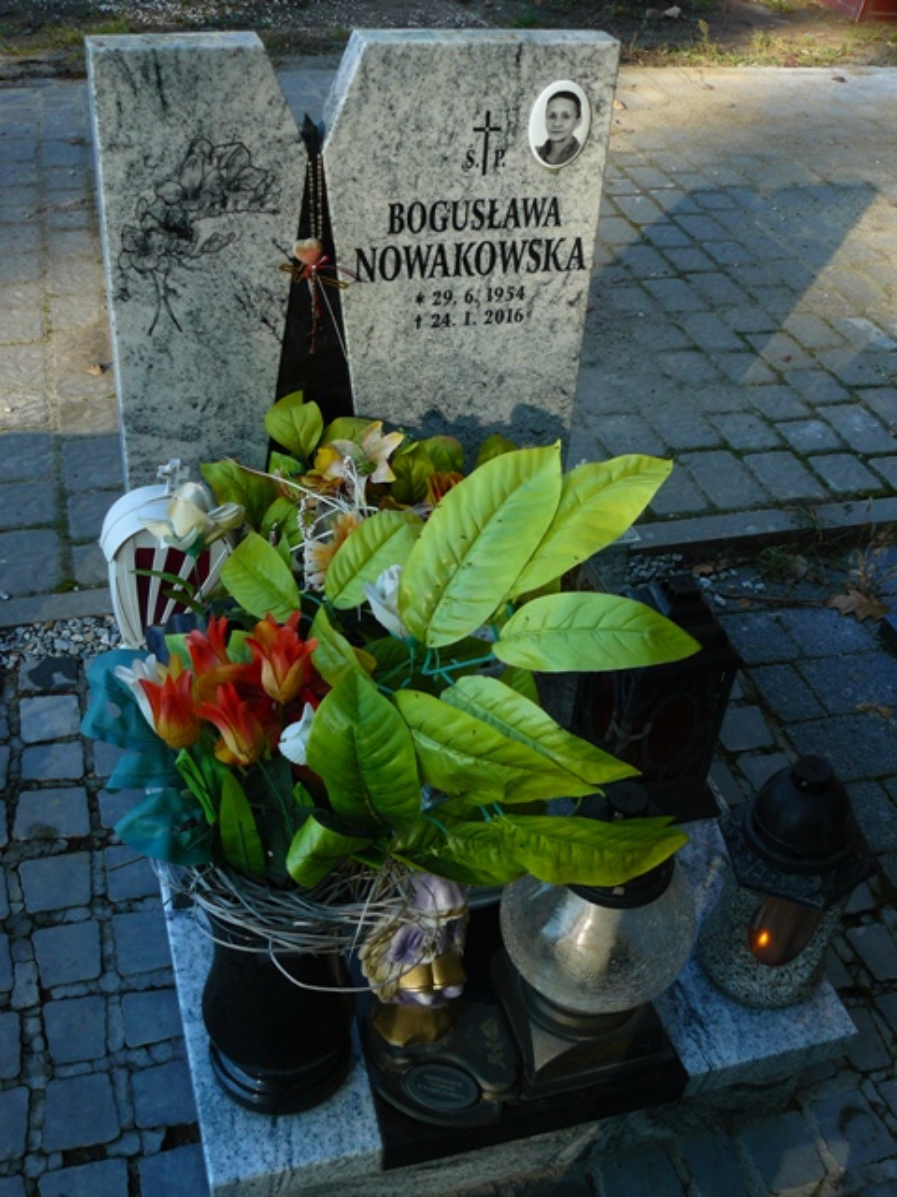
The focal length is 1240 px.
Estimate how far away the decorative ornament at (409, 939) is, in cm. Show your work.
Opposite edges: (419, 873), (419, 1006)
True span ≈ 13.6 cm
Span in the image = 1006 - 873 = 133 px
Depth = focal length × true span / span in the image = 1240 × 13.6 / 133 = 126.8 cm
